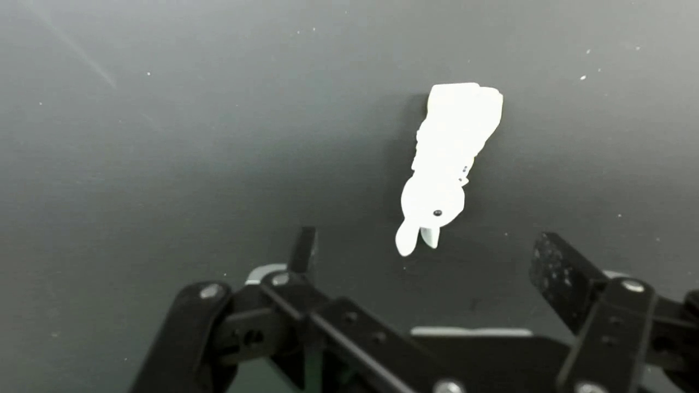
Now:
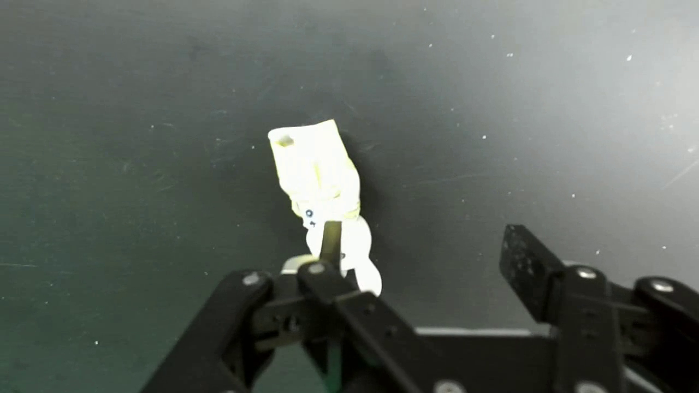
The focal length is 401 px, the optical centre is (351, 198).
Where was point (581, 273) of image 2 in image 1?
on the gripper
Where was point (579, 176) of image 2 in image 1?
out of view
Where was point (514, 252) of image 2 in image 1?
on the gripper
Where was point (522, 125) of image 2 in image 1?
out of view
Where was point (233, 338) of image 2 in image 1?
on the gripper
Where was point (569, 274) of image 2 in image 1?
on the gripper
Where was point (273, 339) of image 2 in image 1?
on the gripper
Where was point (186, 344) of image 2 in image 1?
on the gripper
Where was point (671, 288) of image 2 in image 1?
on the gripper
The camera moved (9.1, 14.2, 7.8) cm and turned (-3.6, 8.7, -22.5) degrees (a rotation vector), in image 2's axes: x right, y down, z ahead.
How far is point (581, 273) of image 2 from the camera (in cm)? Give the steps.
Same point in image 1: it moves with the camera, so can't triangulate
Depth ≈ 12.1 cm
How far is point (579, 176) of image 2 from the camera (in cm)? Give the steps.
Same point in image 1: out of view, so can't triangulate
Depth ≈ 20.9 cm
